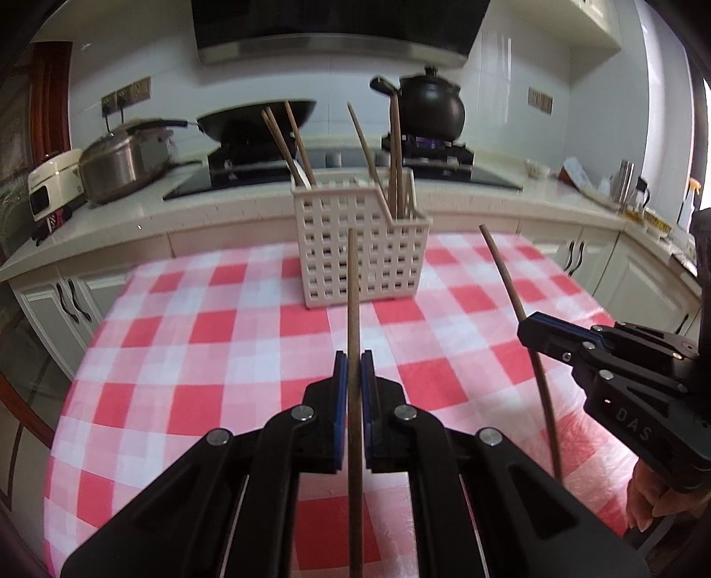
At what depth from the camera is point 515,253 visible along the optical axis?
470mm

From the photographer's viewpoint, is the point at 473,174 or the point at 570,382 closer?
the point at 570,382

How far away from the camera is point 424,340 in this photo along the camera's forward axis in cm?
28.8

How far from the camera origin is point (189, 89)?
63.1cm

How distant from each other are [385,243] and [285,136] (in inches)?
18.45

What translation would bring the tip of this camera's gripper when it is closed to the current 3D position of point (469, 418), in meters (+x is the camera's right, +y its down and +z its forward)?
(0.102, 0.076, 0.080)

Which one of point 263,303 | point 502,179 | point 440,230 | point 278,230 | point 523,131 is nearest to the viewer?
point 263,303

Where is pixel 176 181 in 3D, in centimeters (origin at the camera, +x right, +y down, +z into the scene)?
(-46.6, -29.1, 56.4)

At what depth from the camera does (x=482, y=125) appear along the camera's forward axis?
0.907 meters

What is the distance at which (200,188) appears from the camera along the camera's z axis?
437 mm

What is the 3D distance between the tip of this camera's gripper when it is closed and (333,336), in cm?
16.4

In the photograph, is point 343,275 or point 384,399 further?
point 343,275

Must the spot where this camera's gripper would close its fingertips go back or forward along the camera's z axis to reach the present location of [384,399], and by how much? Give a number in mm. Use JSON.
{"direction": "back", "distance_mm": 42}

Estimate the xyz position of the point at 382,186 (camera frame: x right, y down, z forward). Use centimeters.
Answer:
(3.5, -13.1, 31.9)

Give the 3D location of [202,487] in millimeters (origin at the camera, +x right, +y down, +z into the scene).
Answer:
(-37, 47, 47)

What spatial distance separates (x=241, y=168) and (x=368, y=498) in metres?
0.641

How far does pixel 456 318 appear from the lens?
319 mm

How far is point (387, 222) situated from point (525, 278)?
0.285 metres

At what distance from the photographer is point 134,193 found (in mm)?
530

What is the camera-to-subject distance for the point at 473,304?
1.118 feet

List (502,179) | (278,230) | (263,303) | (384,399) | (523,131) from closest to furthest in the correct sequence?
(384,399), (263,303), (278,230), (502,179), (523,131)

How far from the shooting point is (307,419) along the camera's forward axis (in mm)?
77

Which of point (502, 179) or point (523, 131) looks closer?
point (502, 179)

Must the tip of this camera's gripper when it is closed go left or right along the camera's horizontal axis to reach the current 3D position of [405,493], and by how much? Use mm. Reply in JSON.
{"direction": "right", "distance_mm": 37}

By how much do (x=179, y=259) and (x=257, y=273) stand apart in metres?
0.180

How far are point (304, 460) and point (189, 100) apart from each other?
109.6cm

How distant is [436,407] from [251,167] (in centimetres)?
59.1
